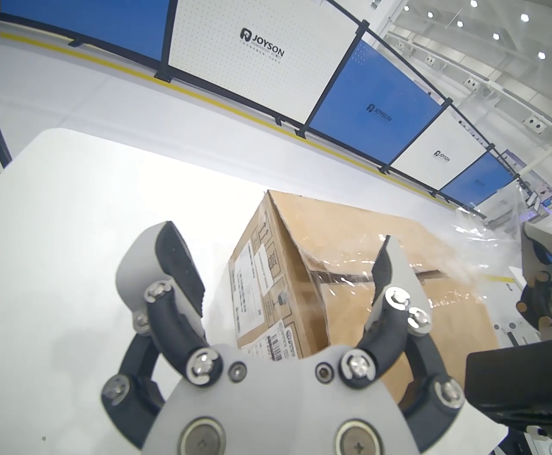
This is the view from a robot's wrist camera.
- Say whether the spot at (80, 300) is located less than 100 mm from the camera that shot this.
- No
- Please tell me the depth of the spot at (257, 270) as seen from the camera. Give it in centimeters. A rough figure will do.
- That's 23 cm.
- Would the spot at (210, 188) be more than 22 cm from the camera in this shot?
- Yes
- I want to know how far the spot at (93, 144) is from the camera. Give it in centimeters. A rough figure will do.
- Depth: 35 cm.
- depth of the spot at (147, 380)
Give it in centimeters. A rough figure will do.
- It's about 7 cm away.
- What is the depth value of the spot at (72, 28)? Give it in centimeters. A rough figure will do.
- About 141 cm.
